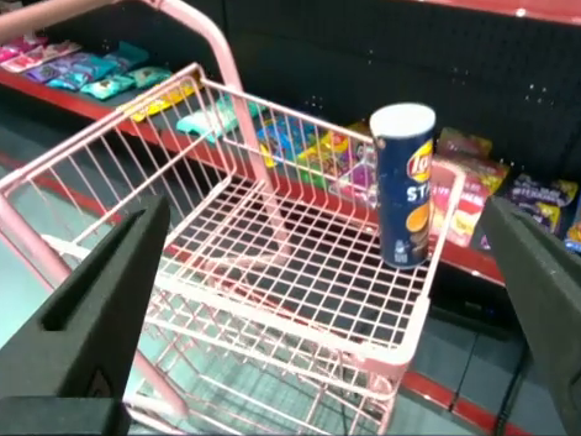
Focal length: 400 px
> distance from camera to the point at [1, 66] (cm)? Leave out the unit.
130.0
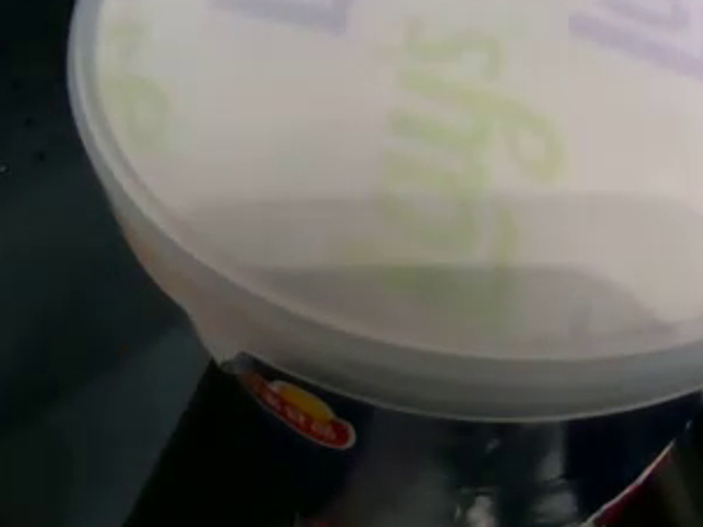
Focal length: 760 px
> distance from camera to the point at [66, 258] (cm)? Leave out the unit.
42.9
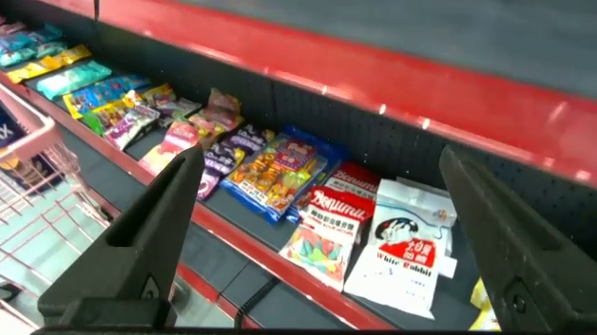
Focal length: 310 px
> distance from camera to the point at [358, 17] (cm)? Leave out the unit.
27.4
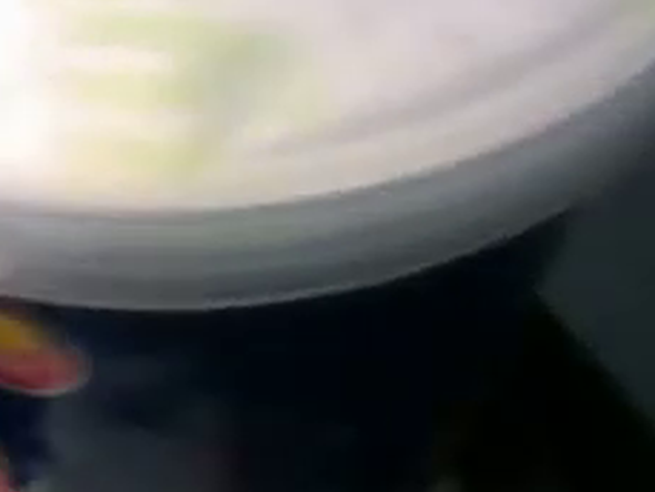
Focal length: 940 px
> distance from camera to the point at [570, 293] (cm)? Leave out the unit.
30.8
